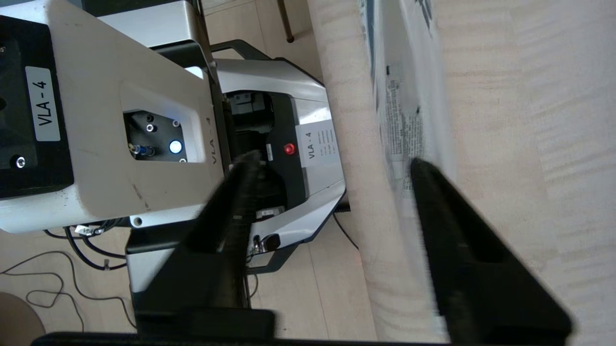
Operator: What is the true 3D distance from the surface at (406,281) to the surface at (489,188)? A rough figure will do.
Robot: 85 mm.
Operator: Say the depth of the surface at (78,24). A rough figure will do.
Robot: 199 mm.
Operator: What is the Euclidean distance between the surface at (407,302) and the surface at (78,219)? A rough figure will do.
Robot: 217 mm.
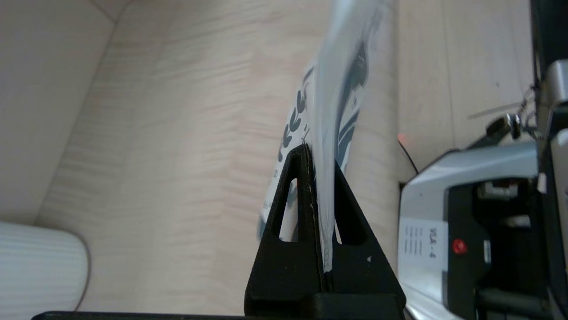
Operator: What is the true 3D distance from the shelf at (177,155) to the surface at (524,288)? A rough figure will do.
Robot: 684 mm.
Operator: Say the depth of the surface at (550,242). A rough figure will do.
Robot: 314 mm.
Operator: What is the Euclidean distance between the surface at (174,40) and the surface at (263,15)? A rough figure will do.
Robot: 111 mm.
